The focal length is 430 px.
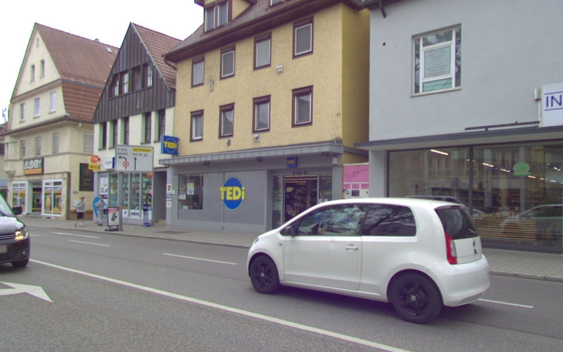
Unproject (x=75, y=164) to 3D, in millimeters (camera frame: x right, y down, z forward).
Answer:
(-14880, -784, 31149)

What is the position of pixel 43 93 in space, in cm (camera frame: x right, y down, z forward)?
(-1886, -632, 3429)

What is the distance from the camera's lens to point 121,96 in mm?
26041

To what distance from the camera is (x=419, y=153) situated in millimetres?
16352

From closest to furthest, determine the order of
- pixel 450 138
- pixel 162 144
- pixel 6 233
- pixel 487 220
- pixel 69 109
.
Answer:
pixel 487 220
pixel 6 233
pixel 450 138
pixel 162 144
pixel 69 109

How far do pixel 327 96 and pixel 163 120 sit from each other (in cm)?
1153

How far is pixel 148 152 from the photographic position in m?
20.7

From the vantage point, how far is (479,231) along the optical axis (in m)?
4.58

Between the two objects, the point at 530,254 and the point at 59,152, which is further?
the point at 59,152

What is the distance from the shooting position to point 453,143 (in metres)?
13.0

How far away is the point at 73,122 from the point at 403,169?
975 inches

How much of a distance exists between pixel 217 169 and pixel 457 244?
53.0 feet

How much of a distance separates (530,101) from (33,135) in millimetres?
35789

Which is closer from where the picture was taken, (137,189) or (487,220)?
(487,220)

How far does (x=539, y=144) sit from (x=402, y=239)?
1068cm

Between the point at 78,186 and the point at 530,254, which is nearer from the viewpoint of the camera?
the point at 530,254

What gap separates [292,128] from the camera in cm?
1727

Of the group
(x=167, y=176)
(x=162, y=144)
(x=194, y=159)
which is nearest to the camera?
(x=194, y=159)

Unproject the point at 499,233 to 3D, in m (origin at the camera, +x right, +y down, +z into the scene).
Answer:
(2.27, 0.59, 4.49)

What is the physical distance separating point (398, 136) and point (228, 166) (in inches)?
326

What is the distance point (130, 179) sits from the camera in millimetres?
25472

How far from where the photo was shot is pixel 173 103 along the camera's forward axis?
22698mm

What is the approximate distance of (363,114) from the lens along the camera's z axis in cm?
1694
